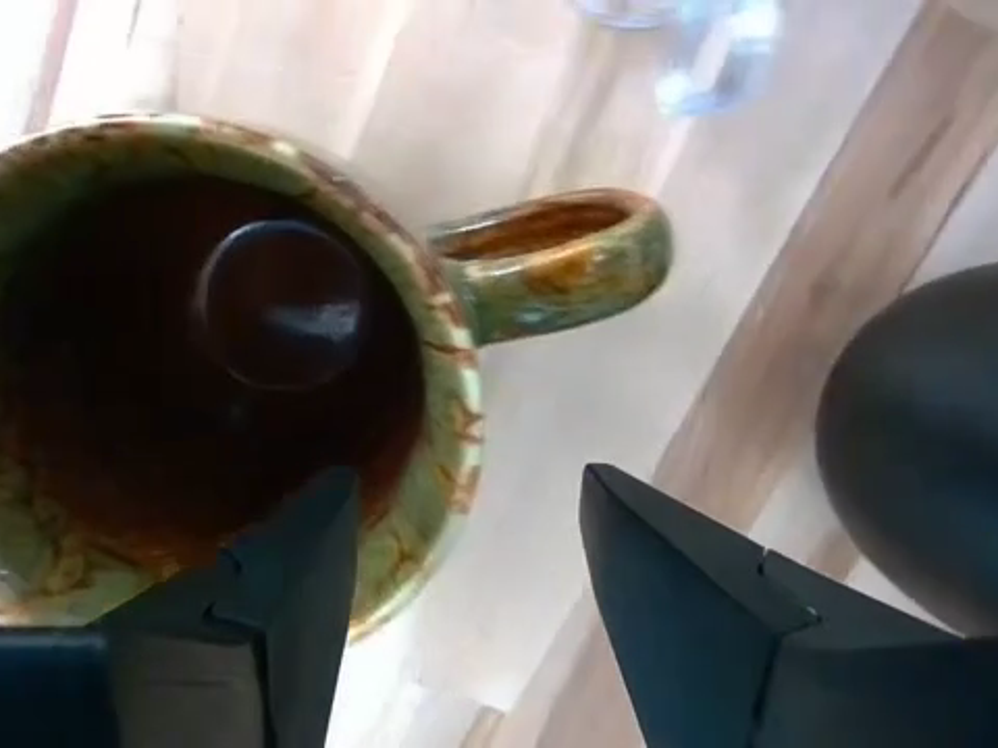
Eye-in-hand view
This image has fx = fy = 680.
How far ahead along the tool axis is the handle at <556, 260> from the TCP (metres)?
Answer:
0.024m.
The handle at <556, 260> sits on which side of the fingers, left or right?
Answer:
Easy: right.
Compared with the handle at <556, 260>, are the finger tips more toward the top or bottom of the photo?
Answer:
The finger tips are closer to the bottom edge than the handle at <556, 260>.
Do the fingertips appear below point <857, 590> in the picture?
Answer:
No.
